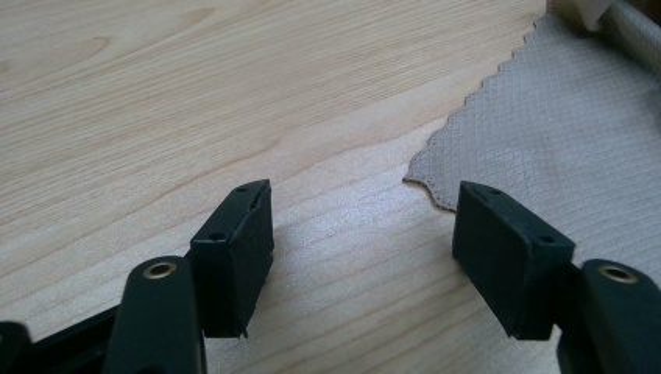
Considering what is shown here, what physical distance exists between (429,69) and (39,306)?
0.16 metres

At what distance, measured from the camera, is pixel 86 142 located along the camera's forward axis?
5.06 inches

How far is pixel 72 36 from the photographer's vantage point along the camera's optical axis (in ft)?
0.53

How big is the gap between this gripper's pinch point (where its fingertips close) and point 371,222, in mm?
6

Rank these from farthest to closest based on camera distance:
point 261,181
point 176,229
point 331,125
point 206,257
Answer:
point 331,125 > point 176,229 > point 261,181 > point 206,257

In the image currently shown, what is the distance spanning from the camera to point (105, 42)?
0.520ft

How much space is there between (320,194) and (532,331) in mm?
71

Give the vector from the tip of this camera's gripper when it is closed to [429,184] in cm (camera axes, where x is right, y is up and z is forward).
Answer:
(2.5, 0.8, 0.5)

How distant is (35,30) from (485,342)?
9.13 inches

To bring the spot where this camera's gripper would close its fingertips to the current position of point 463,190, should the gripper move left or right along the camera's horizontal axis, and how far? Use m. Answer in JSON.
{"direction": "right", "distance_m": 0.025}

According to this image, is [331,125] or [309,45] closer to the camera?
[331,125]

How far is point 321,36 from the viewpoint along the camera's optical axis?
160 mm

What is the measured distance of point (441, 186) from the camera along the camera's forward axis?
0.12 metres

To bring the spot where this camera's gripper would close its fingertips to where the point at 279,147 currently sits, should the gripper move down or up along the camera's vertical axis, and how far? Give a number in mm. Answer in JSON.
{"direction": "up", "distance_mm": 22}

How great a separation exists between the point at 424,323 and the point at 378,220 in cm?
3.4

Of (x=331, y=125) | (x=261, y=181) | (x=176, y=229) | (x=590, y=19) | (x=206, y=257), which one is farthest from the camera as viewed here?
(x=590, y=19)

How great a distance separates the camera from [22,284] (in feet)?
0.33

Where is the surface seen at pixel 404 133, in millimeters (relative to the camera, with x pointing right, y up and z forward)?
(28, 21, 131)

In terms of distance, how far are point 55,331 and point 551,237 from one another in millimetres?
128

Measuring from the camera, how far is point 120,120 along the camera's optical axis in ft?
0.44

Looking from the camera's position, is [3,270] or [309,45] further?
[309,45]

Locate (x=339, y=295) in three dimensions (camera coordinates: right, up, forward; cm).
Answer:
(0.2, -3.2, 10.0)

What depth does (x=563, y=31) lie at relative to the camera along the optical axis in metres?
0.16

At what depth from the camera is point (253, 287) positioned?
7.6cm

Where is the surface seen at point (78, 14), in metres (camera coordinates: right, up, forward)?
(-0.127, 0.087, 0.169)

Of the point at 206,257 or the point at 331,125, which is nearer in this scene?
the point at 206,257

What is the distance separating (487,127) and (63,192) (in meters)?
0.16
